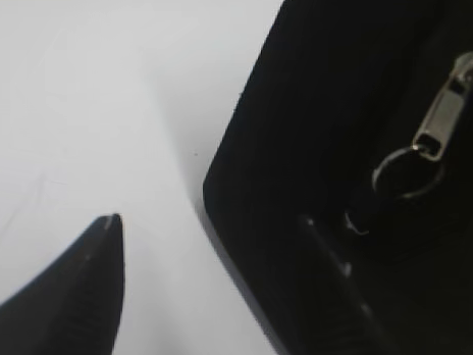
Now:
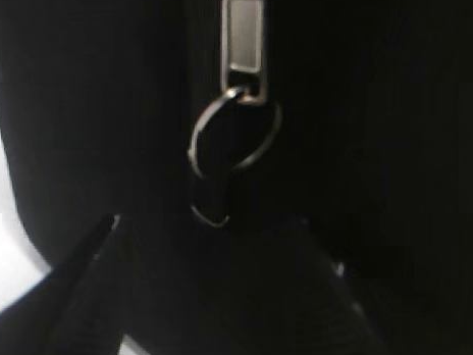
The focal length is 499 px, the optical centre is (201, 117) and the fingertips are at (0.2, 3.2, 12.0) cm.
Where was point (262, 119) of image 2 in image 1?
[428, 172]
